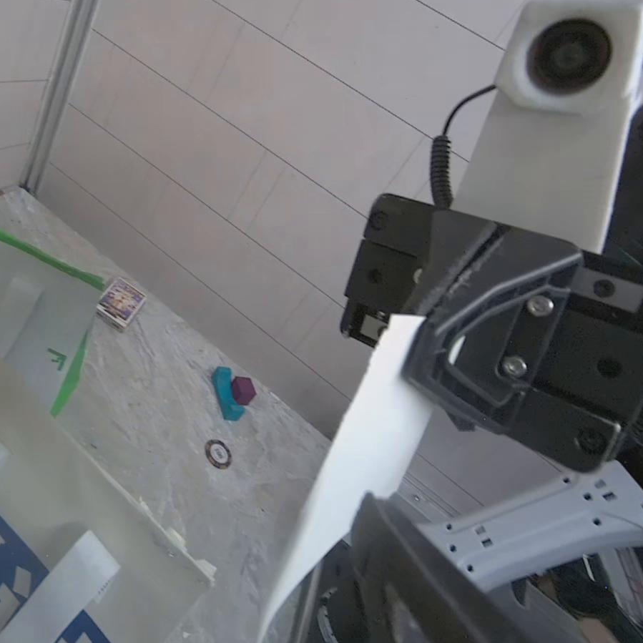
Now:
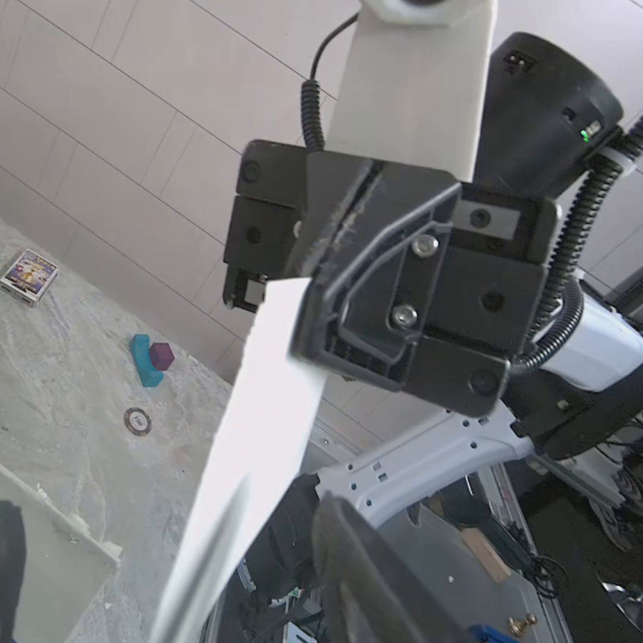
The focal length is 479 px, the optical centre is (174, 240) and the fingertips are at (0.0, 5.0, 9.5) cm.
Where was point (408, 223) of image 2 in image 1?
[522, 283]
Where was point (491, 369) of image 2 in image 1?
[599, 430]
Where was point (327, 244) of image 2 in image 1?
[442, 292]
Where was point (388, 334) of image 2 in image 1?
[495, 380]
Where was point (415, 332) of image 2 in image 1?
[523, 383]
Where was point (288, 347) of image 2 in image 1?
[398, 371]
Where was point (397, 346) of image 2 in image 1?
[504, 392]
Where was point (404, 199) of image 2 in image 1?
[521, 262]
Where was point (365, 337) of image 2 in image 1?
[472, 377]
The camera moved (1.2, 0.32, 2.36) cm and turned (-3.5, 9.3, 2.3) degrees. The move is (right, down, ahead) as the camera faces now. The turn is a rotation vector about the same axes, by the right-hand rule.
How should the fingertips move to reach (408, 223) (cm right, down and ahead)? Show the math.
In image 1: (522, 283)
Lens distortion: small, but non-square pixels can throw off triangulation
Depth by eye ≈ 14.3 cm
Right of the camera = (x − centre x) × depth ÷ focal length = (408 − 174) × 14.3 ÷ 479 = 7.0 cm
Down from the camera = (y − centre y) × depth ÷ focal length = (223 − 240) × 14.3 ÷ 479 = -0.5 cm
From the fingertips = (right, down, depth) − fingertips = (7.0, -0.5, 14.3) − (0.0, 5.0, 9.5) = (7.0, -5.5, 4.8) cm
Between the fingers? no
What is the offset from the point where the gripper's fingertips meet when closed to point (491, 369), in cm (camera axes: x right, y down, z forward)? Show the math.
In image 1: (599, 430)
Lens distortion: small, but non-square pixels can throw off triangulation
Depth by eye ≈ 16.3 cm
Right of the camera ≈ 10.8 cm
Down from the camera ≈ 4.1 cm
From the fingertips = (right, down, depth) − fingertips = (10.8, 4.1, 16.3) − (0.0, 5.0, 9.5) = (10.8, -0.9, 6.8) cm
Between the fingers? no
